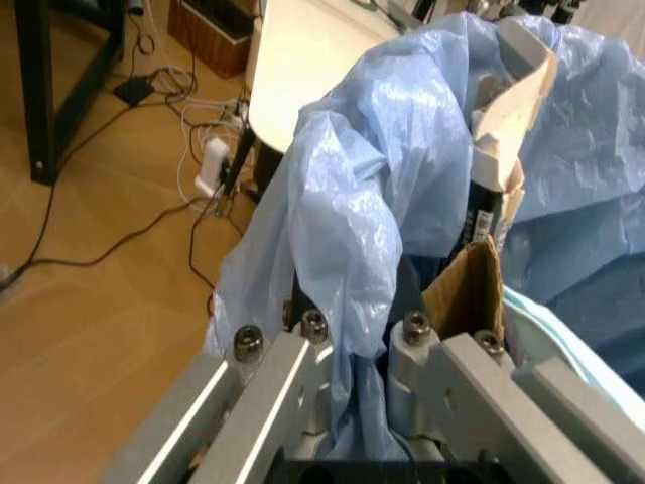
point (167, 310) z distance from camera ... 39.0 inches
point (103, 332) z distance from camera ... 34.5 inches
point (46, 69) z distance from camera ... 34.3 inches
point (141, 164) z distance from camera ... 48.9 inches
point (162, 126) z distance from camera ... 55.4 inches
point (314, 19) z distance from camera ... 19.4 inches
